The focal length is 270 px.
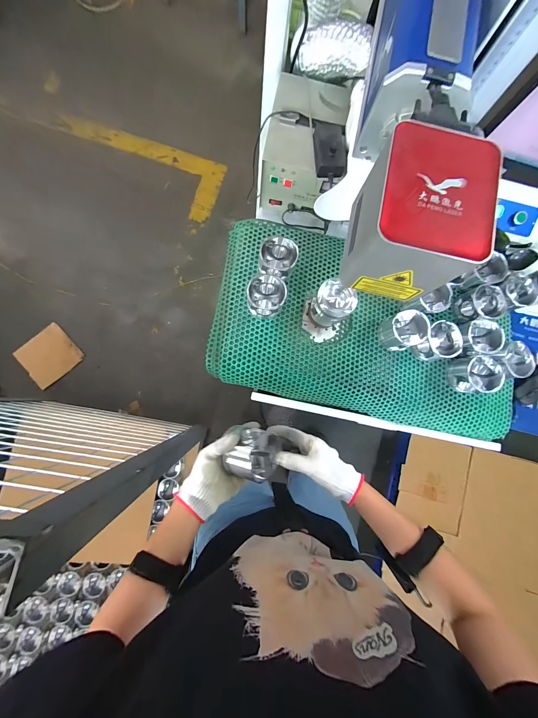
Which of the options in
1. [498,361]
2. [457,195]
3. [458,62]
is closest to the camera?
[457,195]

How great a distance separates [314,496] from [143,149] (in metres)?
1.811

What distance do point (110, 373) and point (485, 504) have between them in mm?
2000

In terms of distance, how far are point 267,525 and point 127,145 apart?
184.6 centimetres

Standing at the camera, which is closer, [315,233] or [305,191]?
[305,191]

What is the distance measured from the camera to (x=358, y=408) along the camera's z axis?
25.52 inches

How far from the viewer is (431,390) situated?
0.627 m

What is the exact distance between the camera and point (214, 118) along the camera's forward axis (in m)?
1.826

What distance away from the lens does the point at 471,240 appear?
22.8 cm

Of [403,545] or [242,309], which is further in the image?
[242,309]

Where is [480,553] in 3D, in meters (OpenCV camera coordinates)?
(1.106, 1.018, 1.424)

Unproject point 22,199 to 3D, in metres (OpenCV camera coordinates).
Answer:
(-1.186, -0.770, 1.311)

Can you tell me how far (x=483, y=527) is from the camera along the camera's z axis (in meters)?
1.418

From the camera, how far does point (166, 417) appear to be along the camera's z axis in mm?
1217

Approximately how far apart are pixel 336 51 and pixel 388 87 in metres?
0.350

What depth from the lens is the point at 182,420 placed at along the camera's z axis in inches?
47.63

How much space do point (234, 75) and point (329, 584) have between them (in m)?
2.436

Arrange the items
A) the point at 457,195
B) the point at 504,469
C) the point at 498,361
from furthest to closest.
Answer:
the point at 504,469
the point at 498,361
the point at 457,195

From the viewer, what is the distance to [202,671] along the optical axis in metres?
0.279

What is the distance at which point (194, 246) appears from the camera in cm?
146.5

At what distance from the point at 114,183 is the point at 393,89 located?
1.637 metres

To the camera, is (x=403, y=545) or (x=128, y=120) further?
(x=128, y=120)

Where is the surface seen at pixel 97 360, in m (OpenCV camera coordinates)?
(-0.826, 0.007, 1.307)
